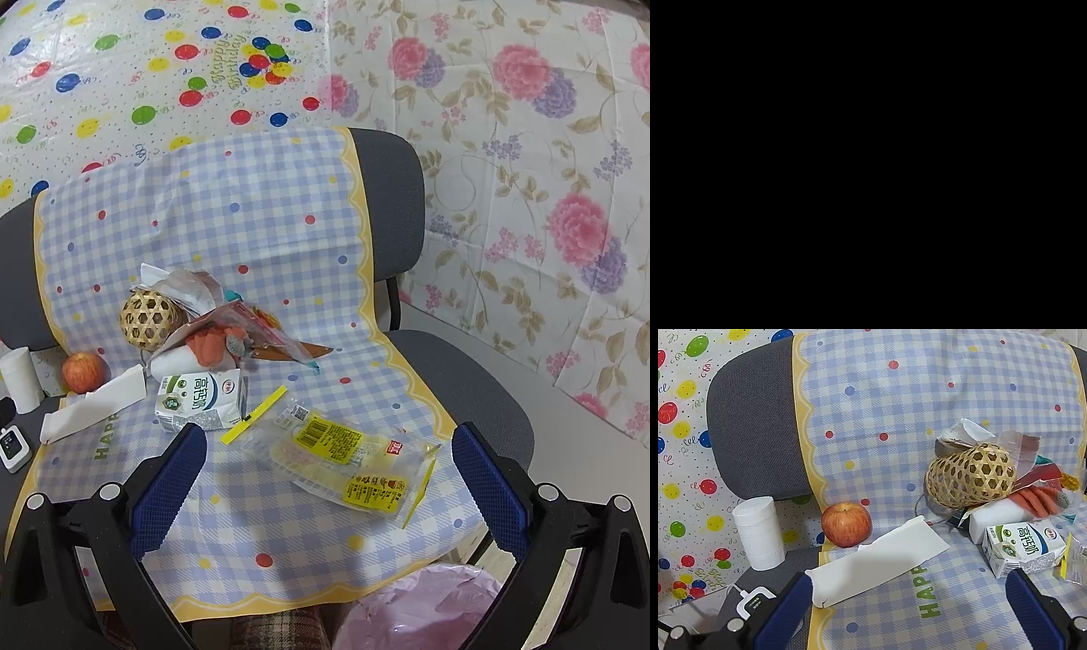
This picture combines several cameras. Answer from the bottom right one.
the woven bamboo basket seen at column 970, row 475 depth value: 0.280 meters
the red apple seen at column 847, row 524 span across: 0.079 meters
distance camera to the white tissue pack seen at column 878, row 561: 0.350 meters
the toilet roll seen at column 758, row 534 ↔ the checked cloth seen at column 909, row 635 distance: 0.261 meters
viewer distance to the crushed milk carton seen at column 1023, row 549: 0.297 meters
